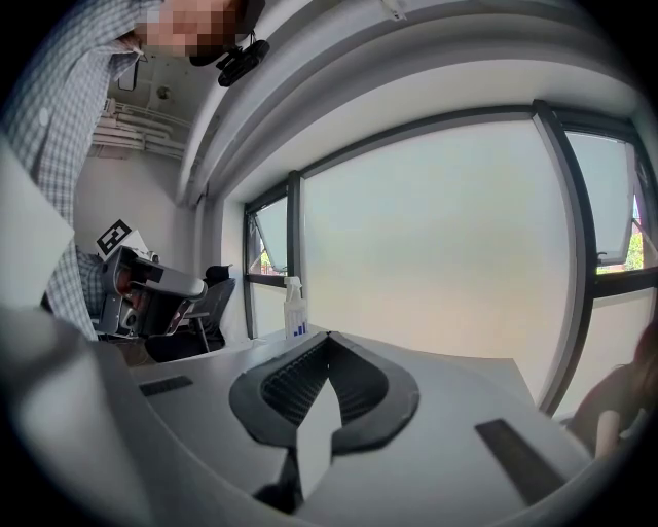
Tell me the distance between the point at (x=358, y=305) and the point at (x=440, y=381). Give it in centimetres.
Roughly 64.9 cm in a straight line.
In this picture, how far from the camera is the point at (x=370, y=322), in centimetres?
85.9 cm.
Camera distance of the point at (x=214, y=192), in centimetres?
About 167.1 cm from the camera.
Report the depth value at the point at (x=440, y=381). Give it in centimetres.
Roughly 26.3 cm from the viewpoint.
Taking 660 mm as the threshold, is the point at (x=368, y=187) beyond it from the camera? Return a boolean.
true
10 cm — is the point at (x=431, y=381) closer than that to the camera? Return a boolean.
false
